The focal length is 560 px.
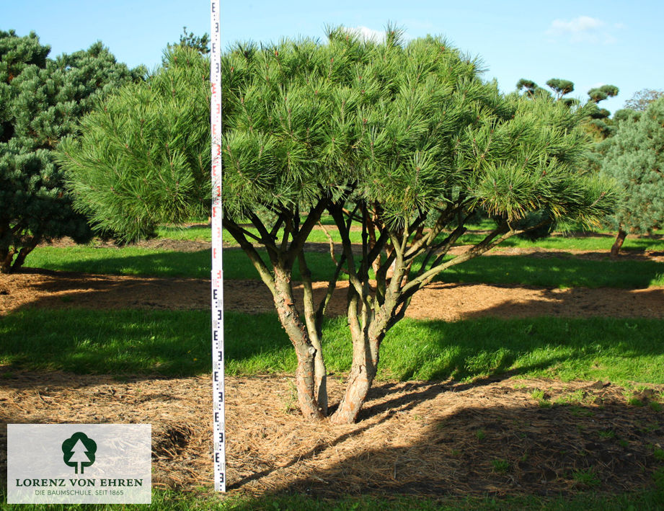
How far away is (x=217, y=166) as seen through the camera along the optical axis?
11.4 feet

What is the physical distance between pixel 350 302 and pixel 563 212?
1979 millimetres

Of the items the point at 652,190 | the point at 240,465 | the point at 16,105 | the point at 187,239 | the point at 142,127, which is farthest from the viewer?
the point at 187,239

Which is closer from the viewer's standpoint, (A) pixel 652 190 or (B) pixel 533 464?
(B) pixel 533 464

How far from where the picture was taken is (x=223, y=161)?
3543 mm

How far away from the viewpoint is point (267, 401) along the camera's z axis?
552cm

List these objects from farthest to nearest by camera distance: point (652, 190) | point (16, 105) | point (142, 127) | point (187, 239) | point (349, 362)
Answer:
point (187, 239) > point (652, 190) > point (16, 105) > point (349, 362) > point (142, 127)

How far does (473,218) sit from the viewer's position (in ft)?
22.4

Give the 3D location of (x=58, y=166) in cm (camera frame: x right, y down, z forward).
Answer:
(-396, -129, 811)

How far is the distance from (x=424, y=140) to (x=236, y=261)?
10.5 m

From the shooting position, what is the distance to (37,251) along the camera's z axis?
15.3 metres

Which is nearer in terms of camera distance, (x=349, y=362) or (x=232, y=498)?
(x=232, y=498)

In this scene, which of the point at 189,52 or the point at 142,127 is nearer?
the point at 142,127

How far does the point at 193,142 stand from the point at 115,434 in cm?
236

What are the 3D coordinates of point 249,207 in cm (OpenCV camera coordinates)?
(-56, -33, 380)

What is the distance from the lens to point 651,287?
1145 cm

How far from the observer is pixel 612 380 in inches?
255

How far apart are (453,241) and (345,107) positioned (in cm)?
173

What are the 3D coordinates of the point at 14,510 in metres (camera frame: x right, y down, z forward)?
(-1.84, 1.48, 3.25)

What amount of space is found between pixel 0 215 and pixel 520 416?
7204 mm

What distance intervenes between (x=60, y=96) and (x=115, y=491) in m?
6.99

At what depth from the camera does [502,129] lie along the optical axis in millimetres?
3775

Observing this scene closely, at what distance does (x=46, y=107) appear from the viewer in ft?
28.2
